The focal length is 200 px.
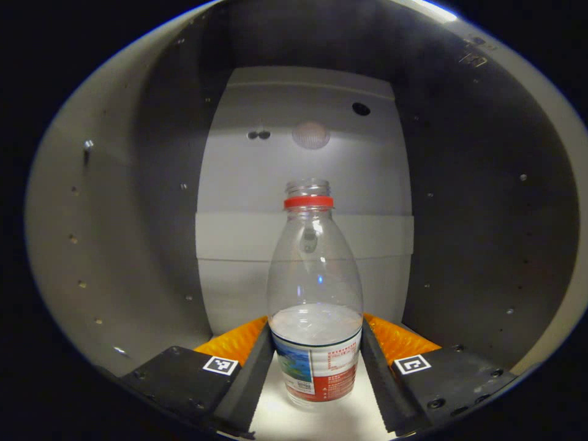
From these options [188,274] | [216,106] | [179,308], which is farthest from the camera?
[216,106]

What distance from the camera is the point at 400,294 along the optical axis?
0.294m

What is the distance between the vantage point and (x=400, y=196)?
300 millimetres

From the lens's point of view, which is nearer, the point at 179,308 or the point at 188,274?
the point at 179,308

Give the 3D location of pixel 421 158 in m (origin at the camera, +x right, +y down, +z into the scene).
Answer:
(0.212, -0.122, 0.264)

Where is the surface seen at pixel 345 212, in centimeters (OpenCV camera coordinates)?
(8.0, -1.5, 29.4)

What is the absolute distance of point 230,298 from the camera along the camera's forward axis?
278mm

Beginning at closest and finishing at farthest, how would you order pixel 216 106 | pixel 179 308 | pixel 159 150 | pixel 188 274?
pixel 159 150 < pixel 179 308 < pixel 188 274 < pixel 216 106

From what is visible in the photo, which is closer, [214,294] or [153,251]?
[153,251]

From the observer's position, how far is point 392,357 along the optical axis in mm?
66

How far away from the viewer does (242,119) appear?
293mm

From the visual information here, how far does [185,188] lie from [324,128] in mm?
244

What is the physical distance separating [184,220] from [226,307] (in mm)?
169

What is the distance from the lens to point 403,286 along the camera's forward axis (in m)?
0.294

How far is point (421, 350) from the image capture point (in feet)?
0.209

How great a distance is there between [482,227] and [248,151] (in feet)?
1.156

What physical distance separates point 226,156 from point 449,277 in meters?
0.396

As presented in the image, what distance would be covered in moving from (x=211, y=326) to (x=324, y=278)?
0.985 ft

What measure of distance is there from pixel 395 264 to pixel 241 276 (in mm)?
255

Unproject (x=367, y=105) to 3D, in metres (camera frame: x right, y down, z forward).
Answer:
(0.139, -0.263, 0.307)

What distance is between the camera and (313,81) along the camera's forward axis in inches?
11.93

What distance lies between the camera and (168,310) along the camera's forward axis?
0.539 ft

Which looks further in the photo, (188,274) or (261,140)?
(261,140)
